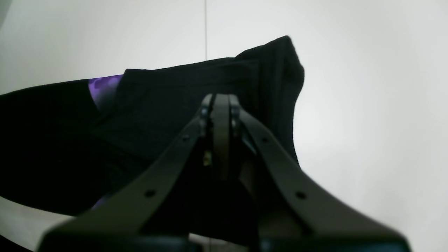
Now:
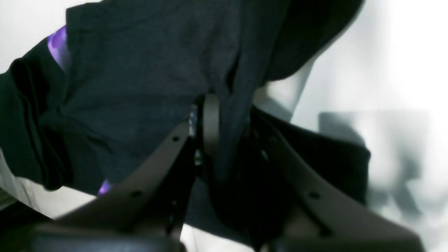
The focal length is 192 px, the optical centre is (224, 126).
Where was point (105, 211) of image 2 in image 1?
on the gripper
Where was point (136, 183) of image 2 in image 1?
on the gripper
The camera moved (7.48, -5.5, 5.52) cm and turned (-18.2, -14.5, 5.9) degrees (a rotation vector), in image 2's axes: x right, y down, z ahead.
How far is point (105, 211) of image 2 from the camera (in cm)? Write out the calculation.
Match in image 1: it moves with the camera, so can't triangulate
Depth ≈ 5.0 cm
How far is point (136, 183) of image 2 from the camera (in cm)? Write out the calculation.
Match in image 1: it moves with the camera, so can't triangulate
Depth ≈ 6.1 cm
